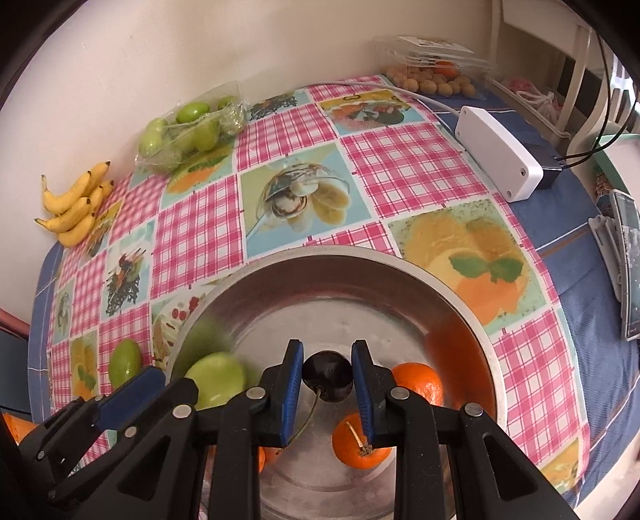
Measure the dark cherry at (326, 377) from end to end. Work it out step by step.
Real size ≈ 2.4 cm
Edges: (313, 391), (346, 358)
Size in pixels = √((346 − 313)² + (391 − 358)²) = 47 px
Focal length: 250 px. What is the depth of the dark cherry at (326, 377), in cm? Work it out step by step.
Distance from the camera = focal length × real size / size in pixels = 250 × 2.4 / 47 = 12.8 cm
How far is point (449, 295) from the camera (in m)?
0.137
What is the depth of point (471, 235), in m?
0.182
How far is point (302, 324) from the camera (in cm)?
18.0
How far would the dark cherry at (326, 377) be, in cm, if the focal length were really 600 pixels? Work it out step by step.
Distance from the camera = focal length × real size / size in pixels = 600 × 2.4 / 47 = 30.6 cm
